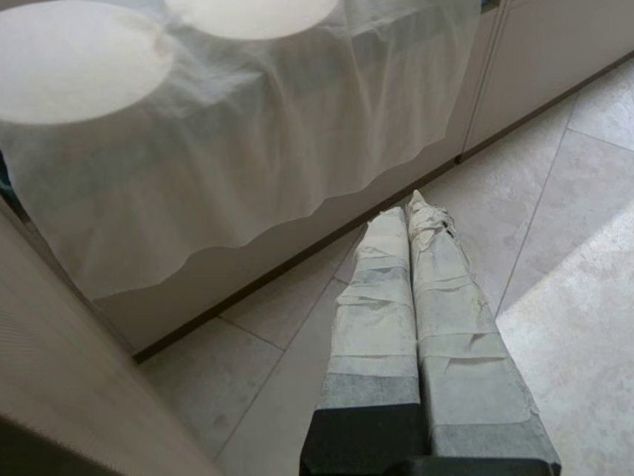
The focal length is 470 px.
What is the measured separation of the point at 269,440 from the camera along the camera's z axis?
815mm

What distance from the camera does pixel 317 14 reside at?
2.251 ft

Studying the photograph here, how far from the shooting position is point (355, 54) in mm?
716

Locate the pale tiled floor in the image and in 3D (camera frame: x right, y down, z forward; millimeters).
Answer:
[632,274], at (711, 81, 987)

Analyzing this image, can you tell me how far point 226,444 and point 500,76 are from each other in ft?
3.035

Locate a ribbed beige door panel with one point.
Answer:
(6, 332)

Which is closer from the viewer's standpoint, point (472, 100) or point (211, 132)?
point (211, 132)

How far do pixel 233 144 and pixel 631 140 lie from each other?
1.169m

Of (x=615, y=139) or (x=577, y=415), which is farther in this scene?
(x=615, y=139)

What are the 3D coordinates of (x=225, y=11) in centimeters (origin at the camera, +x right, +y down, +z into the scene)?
(-12.6, -31.7, 68.4)

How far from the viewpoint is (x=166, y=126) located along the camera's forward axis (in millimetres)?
605

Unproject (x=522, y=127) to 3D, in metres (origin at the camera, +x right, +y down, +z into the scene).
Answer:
(0.586, -0.313, 1.287)

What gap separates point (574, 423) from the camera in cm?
80.4

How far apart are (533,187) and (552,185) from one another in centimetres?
5.1

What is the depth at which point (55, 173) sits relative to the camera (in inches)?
22.34

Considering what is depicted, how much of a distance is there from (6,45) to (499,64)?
0.860 m

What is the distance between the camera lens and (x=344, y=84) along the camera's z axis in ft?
2.384

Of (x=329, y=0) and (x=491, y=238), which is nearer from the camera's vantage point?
(x=329, y=0)

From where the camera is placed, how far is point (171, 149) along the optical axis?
2.052 ft

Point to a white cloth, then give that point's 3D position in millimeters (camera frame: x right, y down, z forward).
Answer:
(226, 125), at (-117, -149, 650)
